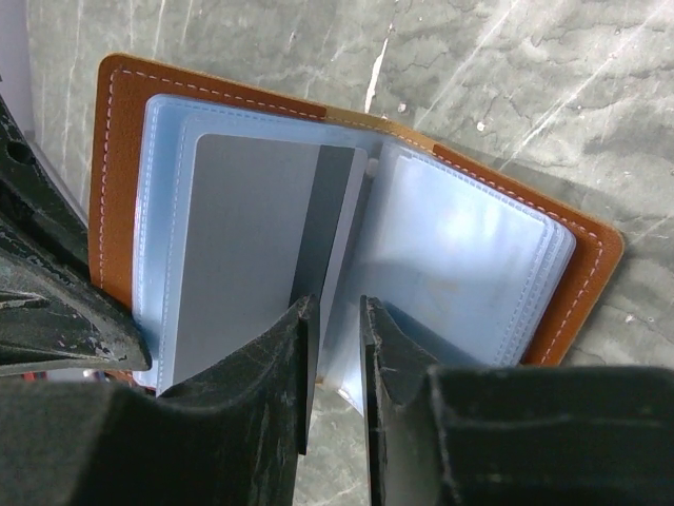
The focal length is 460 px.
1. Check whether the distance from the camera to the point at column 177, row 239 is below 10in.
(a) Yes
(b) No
a
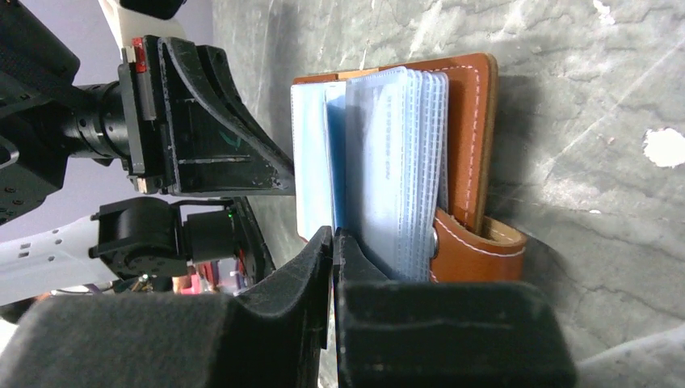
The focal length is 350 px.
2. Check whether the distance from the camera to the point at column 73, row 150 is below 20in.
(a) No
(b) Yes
b
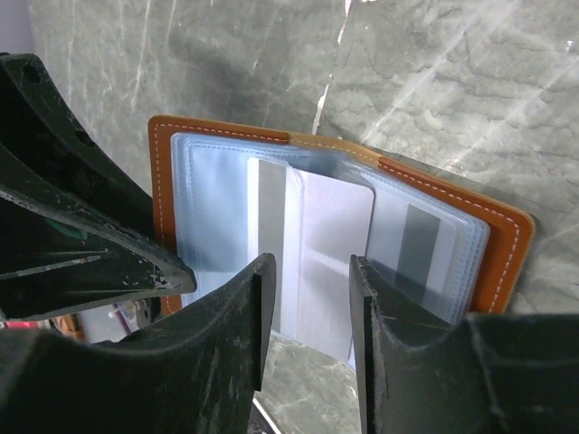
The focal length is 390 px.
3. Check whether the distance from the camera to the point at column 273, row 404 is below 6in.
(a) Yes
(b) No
b
